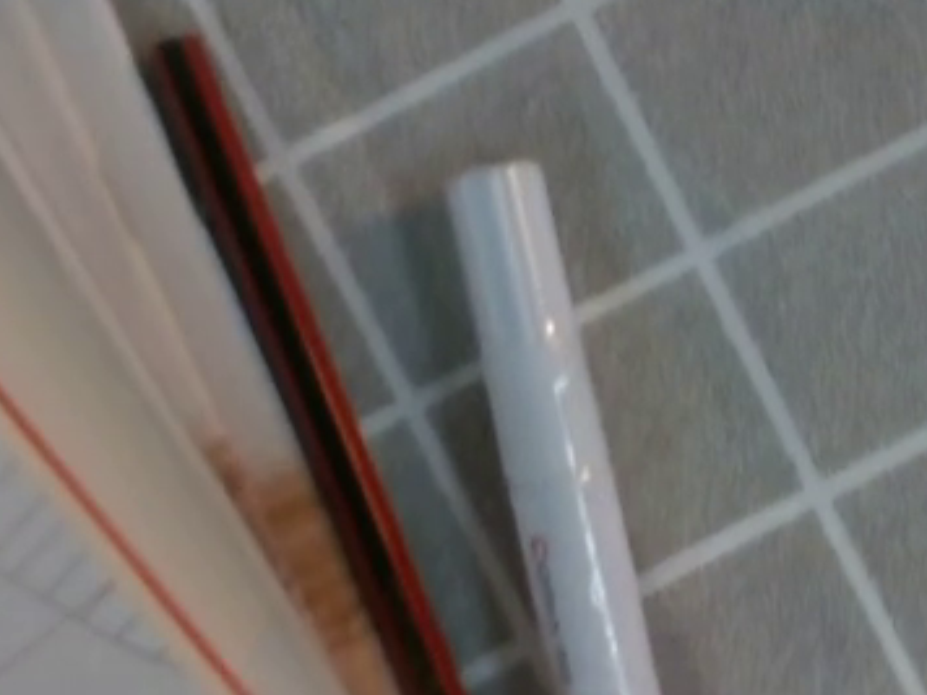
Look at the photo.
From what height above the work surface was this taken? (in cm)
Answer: 23.0 centimeters.
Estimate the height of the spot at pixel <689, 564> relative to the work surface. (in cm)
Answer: 0.0 centimeters.
